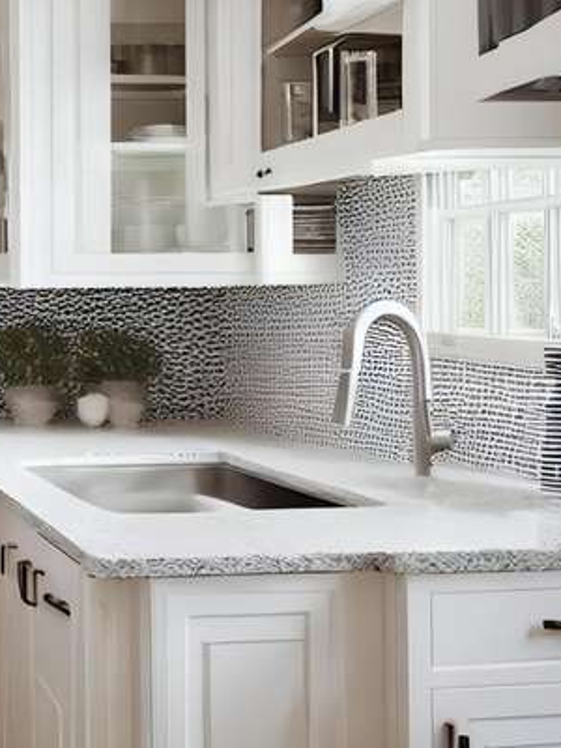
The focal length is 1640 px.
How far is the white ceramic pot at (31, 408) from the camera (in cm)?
398.6
